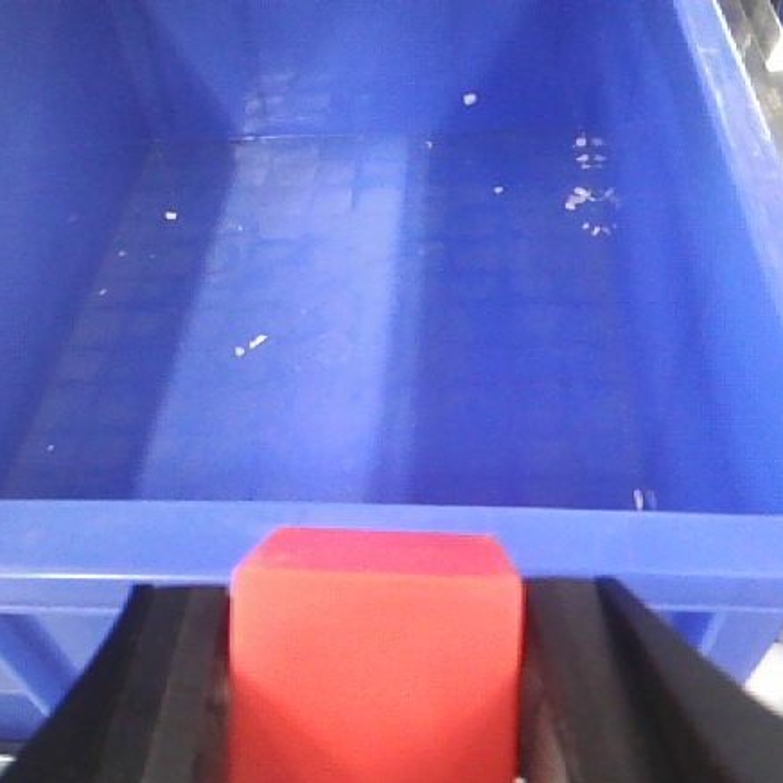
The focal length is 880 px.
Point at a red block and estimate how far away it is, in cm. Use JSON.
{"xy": [376, 719], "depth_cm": 9.8}
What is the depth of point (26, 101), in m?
0.48
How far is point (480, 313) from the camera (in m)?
0.51
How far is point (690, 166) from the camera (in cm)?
35.3
